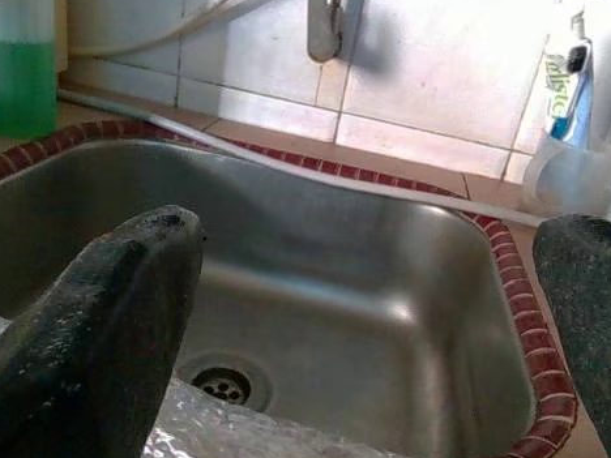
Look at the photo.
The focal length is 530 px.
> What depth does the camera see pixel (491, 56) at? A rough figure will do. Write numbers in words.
Twenty inches
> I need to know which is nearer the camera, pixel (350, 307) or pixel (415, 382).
Pixel (415, 382)
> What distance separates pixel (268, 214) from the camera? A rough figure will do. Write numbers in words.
Twenty-one inches
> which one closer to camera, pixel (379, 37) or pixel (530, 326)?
Pixel (530, 326)
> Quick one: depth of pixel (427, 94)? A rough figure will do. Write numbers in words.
Twenty-one inches
